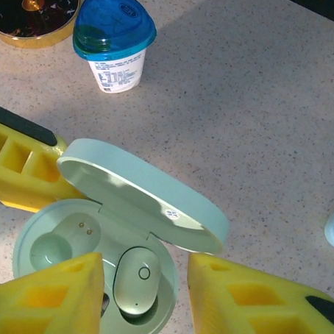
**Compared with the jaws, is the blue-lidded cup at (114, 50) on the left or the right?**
left

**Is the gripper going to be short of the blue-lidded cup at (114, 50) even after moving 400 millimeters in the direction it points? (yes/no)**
No

